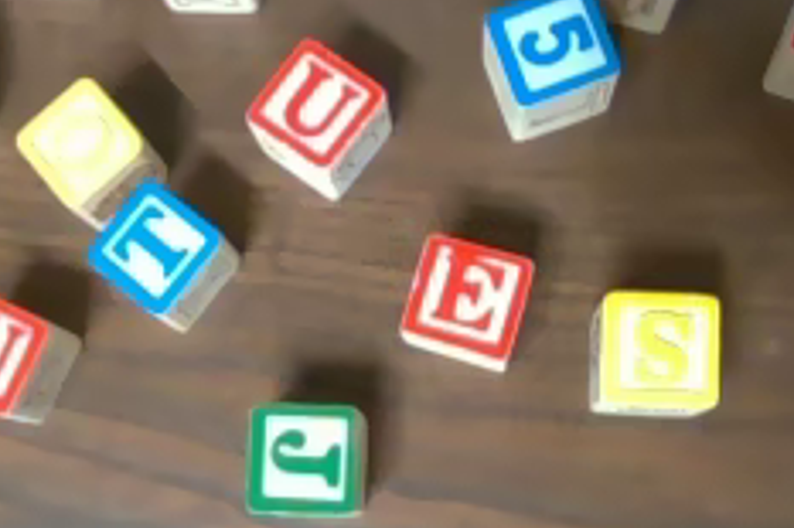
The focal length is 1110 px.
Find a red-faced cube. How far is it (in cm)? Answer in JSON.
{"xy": [471, 277], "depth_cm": 30.2}
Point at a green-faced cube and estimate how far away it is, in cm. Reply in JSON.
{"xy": [304, 434], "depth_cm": 30.5}
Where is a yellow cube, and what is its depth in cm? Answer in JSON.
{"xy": [655, 328], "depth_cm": 29.3}
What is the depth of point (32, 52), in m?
0.37
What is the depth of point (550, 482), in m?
0.32
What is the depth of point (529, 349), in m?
0.33
